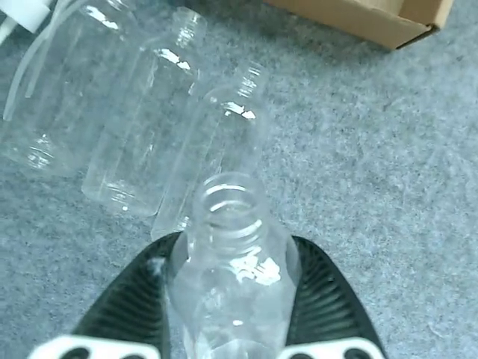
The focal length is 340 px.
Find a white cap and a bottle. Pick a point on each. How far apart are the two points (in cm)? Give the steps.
White cap: pixel (28, 14), depth ≈ 18.2 cm
Bottle: pixel (225, 140), depth ≈ 21.0 cm
Gap in the image plane ≈ 12.3 cm
Depth gap = 21.0 - 18.2 = 2.8 cm
Straight-line distance = √(gap in the image plane² + depth gap²) = √(12.3² + 2.8²) = 12.6 cm
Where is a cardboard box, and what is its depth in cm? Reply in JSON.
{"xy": [393, 24], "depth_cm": 17.5}
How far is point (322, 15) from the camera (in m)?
0.19
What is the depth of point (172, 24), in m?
0.20
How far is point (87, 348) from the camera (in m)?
0.07
